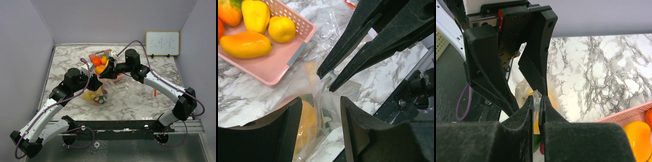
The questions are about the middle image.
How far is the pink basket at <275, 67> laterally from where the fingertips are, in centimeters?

Looks like 14.3 cm to the left.

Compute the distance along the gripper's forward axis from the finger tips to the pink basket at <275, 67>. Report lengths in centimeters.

Estimated 20.3 cm.

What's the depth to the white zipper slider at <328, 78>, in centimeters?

Close to 10.9 cm.

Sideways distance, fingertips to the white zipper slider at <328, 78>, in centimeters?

Approximately 0.8 cm to the right.

